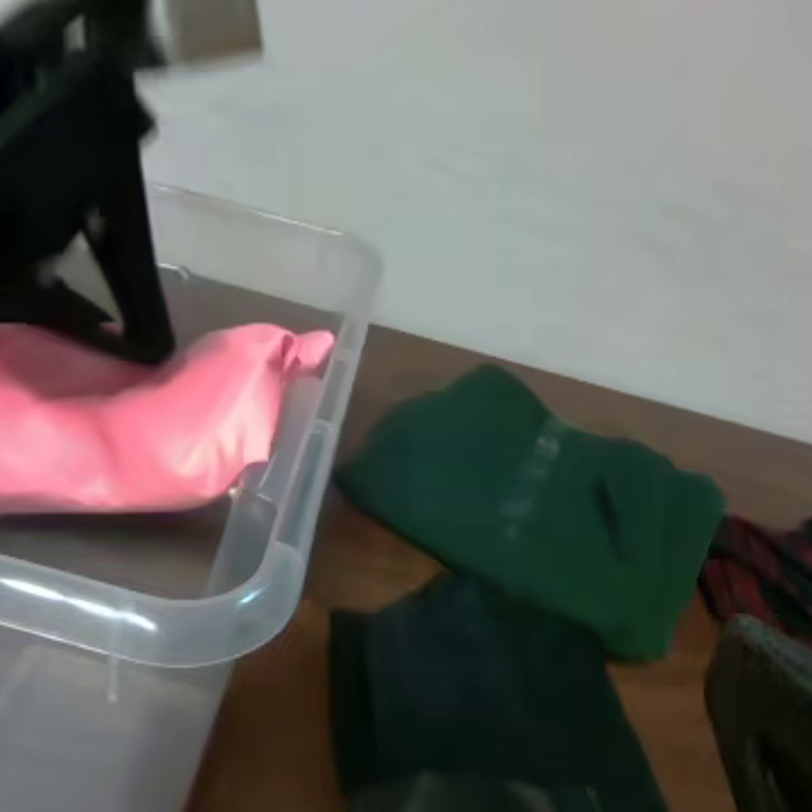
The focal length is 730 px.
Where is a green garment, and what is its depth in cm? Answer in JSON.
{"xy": [555, 508], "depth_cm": 35.6}
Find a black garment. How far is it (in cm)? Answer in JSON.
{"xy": [474, 695], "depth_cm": 25.8}
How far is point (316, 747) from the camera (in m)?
0.266
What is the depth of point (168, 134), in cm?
56.7
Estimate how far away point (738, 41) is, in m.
0.484
